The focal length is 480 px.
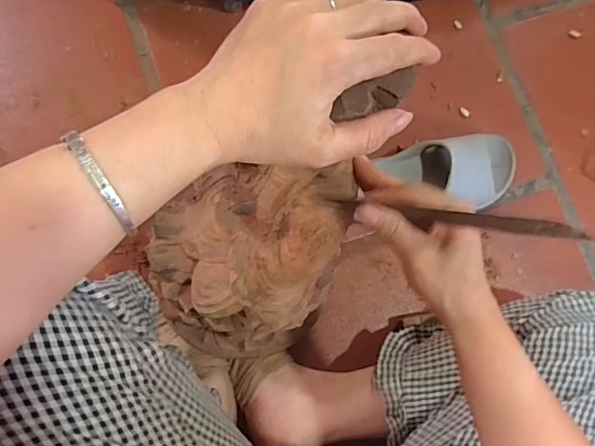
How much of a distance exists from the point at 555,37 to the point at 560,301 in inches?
17.61

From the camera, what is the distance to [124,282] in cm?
50.4

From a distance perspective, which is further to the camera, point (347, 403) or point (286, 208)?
point (347, 403)

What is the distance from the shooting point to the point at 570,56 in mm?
746

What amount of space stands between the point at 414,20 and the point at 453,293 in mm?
183

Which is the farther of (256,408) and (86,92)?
(86,92)

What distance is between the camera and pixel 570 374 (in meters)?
0.478

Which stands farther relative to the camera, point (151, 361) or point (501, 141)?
point (501, 141)

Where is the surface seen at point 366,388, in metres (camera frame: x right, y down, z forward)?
(0.081, 0.196, 0.565)

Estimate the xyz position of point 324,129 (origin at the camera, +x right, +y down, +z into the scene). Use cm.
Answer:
(1.4, -5.0, 26.3)

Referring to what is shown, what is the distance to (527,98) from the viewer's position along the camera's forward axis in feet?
2.387

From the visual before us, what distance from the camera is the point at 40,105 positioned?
689mm

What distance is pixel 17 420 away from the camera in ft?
0.821

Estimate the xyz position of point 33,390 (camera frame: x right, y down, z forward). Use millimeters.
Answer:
(-141, 90, 257)

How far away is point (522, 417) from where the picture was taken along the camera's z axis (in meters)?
0.331

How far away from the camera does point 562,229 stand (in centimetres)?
30.1

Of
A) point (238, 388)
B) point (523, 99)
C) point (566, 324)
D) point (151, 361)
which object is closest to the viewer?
point (151, 361)

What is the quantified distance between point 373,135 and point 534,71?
1.944ft

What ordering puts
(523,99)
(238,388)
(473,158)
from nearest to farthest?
(238,388)
(473,158)
(523,99)

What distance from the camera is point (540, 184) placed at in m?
0.705

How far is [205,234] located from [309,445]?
27.2 cm

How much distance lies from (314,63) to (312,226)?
0.513ft

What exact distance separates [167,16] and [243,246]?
44.6 cm
